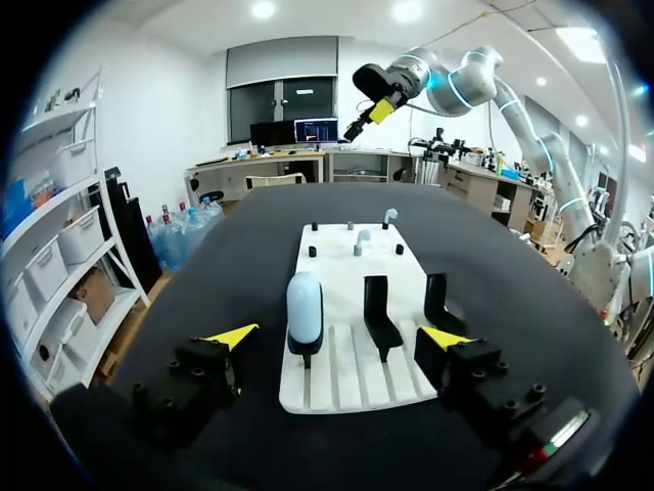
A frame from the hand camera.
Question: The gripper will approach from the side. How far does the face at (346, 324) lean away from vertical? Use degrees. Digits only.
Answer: 89

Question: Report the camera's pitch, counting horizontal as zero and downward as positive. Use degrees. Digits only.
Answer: 29

